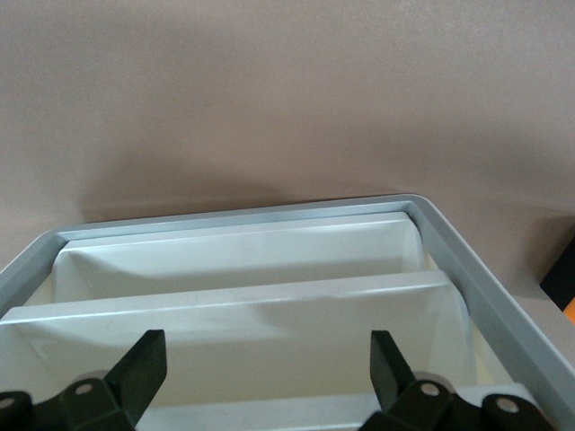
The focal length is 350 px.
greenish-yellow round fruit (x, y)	No greenish-yellow round fruit in this image
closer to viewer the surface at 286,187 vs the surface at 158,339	The surface at 158,339
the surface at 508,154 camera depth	0.243m
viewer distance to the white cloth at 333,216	No white cloth in this image
